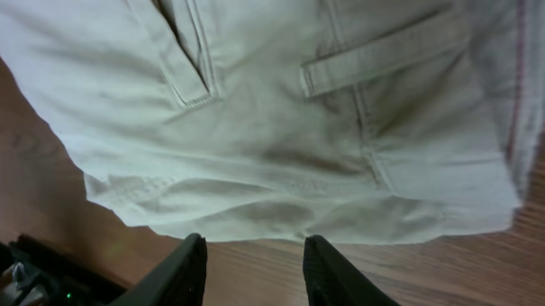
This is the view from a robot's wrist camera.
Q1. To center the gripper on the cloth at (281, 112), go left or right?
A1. Easy: right.

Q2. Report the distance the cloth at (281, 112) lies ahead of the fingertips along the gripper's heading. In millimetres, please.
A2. The cloth at (281, 112) is 93 millimetres ahead.

